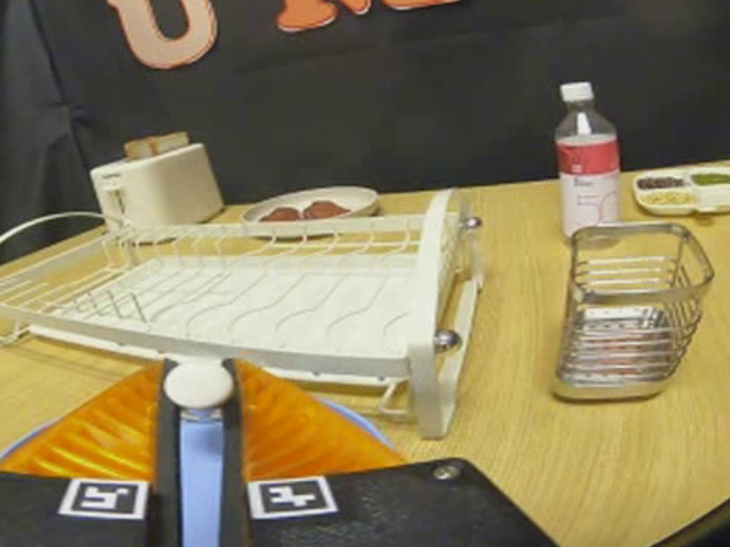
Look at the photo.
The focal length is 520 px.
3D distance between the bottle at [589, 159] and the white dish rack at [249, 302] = 361 millimetres
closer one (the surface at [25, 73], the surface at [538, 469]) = The surface at [538, 469]
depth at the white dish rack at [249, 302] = 492 millimetres
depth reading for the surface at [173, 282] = 567 millimetres
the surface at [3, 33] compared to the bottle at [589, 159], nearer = The bottle at [589, 159]
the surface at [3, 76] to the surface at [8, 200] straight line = 351 millimetres
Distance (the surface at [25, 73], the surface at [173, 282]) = 842 millimetres
